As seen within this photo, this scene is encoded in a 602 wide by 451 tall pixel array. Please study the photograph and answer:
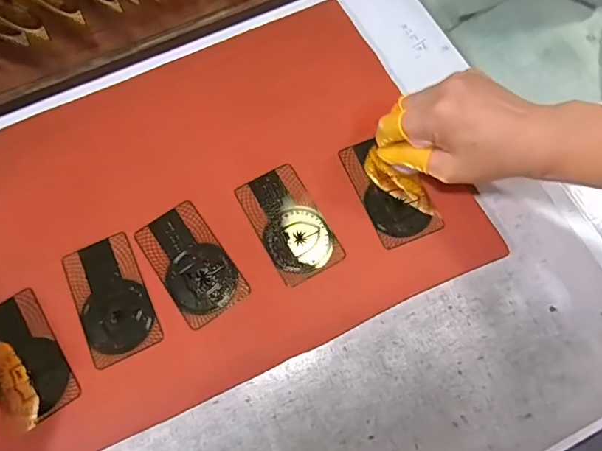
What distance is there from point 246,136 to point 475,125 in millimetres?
167

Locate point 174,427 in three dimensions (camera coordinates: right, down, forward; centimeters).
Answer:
(-8.2, 13.1, 28.3)

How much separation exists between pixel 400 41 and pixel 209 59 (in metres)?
0.170

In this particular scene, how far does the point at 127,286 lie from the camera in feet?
0.994

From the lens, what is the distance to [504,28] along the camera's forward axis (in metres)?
0.403

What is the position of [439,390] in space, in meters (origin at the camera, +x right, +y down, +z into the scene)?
(0.091, 0.109, 0.295)

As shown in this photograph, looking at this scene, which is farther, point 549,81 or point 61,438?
point 549,81

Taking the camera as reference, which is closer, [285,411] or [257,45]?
[285,411]

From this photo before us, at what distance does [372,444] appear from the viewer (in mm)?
282

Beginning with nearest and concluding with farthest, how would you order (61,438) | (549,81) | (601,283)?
(61,438) → (601,283) → (549,81)

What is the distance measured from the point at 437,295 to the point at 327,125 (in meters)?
0.153

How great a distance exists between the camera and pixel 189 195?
32.6 centimetres

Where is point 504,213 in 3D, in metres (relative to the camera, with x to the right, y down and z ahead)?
(0.152, -0.009, 0.338)

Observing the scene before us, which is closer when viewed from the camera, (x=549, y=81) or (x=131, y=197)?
(x=131, y=197)

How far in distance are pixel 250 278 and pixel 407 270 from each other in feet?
0.362

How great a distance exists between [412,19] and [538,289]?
252mm

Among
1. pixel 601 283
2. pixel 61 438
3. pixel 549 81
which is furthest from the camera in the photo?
pixel 549 81

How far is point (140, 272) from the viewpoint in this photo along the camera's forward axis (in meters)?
0.305

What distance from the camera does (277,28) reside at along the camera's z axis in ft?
1.307

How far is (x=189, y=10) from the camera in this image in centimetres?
35.5

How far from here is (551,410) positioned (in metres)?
0.292

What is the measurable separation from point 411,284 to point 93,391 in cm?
22.4

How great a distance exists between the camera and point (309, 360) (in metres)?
0.298
